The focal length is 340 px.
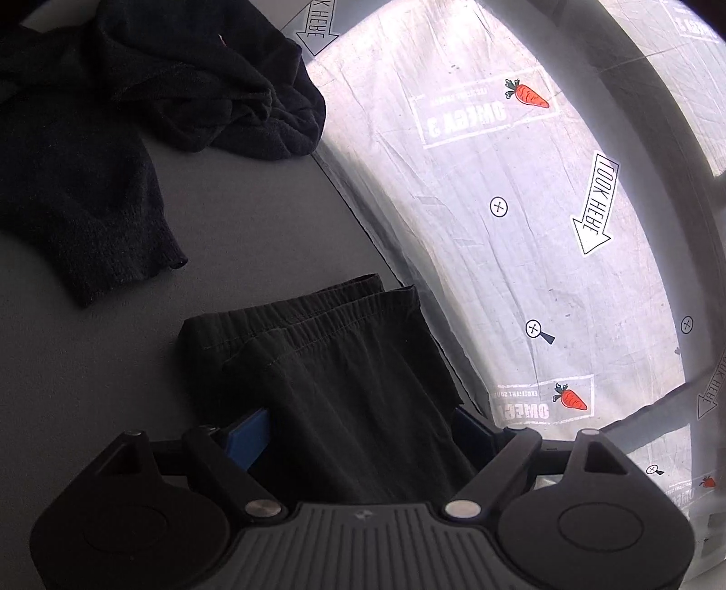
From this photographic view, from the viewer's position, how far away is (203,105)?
0.758 ft

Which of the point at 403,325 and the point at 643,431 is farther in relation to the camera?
the point at 643,431

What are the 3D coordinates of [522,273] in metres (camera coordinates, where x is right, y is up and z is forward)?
(0.233, 0.078, 0.462)

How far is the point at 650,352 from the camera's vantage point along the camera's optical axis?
0.396 m

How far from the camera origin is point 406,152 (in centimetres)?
45.5

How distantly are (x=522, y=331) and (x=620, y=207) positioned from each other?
0.817 feet

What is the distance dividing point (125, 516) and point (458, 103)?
53.3cm

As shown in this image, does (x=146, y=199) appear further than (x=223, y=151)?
No

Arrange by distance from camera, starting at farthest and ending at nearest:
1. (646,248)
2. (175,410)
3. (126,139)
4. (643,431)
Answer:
(643,431) → (646,248) → (126,139) → (175,410)

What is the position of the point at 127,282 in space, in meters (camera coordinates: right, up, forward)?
(-0.131, 0.025, 0.154)

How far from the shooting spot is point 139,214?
0.536 ft

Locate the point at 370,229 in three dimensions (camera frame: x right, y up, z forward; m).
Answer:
(0.009, 0.142, 0.487)

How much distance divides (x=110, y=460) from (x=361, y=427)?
191mm

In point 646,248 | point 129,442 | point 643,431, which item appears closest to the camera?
point 129,442

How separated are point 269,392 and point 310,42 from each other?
50.7cm

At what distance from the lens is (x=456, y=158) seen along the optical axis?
0.437 m

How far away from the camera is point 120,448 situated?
7.5 cm

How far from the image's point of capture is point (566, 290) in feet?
1.440

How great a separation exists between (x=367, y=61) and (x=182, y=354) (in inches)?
18.41

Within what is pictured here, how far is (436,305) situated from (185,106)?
41.9 cm

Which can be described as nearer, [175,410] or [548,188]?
[175,410]

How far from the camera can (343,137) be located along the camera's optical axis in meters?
0.467

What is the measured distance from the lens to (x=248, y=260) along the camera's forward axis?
250 mm
